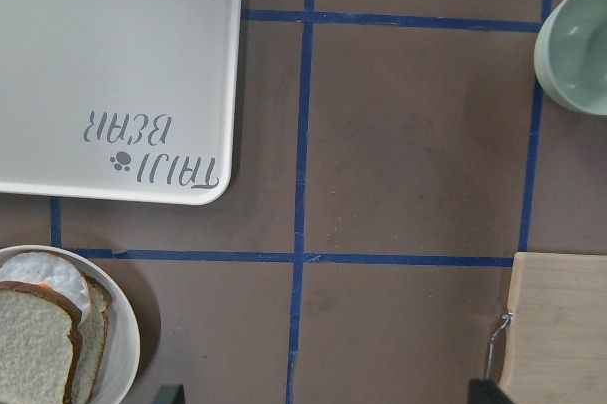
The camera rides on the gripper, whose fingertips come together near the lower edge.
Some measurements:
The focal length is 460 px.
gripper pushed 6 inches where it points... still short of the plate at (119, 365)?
Yes.
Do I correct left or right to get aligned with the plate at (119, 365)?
Left.
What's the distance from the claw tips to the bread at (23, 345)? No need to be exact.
39 centimetres.
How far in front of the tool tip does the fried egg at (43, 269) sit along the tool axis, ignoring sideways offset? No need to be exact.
29 centimetres.
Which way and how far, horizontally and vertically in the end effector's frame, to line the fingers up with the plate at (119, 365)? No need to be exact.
Left: 19 centimetres, then down: 12 centimetres.
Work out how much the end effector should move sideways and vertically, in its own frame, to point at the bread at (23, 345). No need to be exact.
Left: 27 centimetres, then down: 8 centimetres.
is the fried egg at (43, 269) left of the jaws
Yes.
